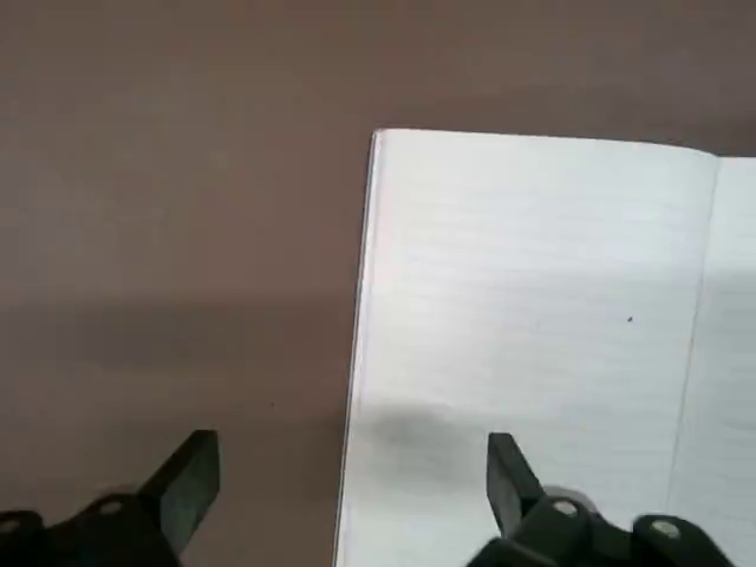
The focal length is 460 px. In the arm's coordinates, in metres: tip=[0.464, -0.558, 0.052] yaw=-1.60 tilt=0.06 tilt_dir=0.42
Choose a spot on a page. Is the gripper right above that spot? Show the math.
Page: pixel (712, 495)
Going straight down, the gripper lands at: (367, 390)
Offset right in the picture ≈ 0.155 m
Offset up in the picture ≈ -0.045 m
Picture right, in the arm's axes = (cos(yaw), sin(yaw)) = (cos(-1.60), sin(-1.60)) = (-0.029, -1.000)
Picture up, in the arm's axes = (-sin(yaw), cos(yaw)) = (1.000, -0.029)
Move = offset right · picture right + offset up · picture up = 0.155 · (-0.029, -1.000) + (-0.045) · (1.000, -0.029) = (-0.049, -0.154) m
Goal = tip + move = (0.464, -0.558) + (-0.049, -0.154) = (0.415, -0.712) m
Length of the move = √((-0.049)² + (-0.154)²) = 0.162 m
Lined up (within 0.02 m)? 0.162 ≥ 0.02, so no
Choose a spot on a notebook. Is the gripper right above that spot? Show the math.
Notebook: pixel (558, 286)
Going straight down, the gripper lands at: (367, 390)
Offset right in the picture ≈ 0.085 m
Offset up in the picture ≈ 0.048 m
Picture right, in the arm's axes = (cos(yaw), sin(yaw)) = (cos(-1.60), sin(-1.60)) = (-0.029, -1.000)
Picture up, in the arm's axes = (-sin(yaw), cos(yaw)) = (1.000, -0.029)
Move = offset right · picture right + offset up · picture up = 0.085 · (-0.029, -1.000) + 0.048 · (1.000, -0.029) = (0.046, -0.086) m
Goal = tip + move = (0.464, -0.558) + (0.046, -0.086) = (0.510, -0.644) m
Length of the move = √(0.046² + (-0.086)²) = 0.098 m
Lined up (within 0.02 m)? 0.098 ≥ 0.02, so no
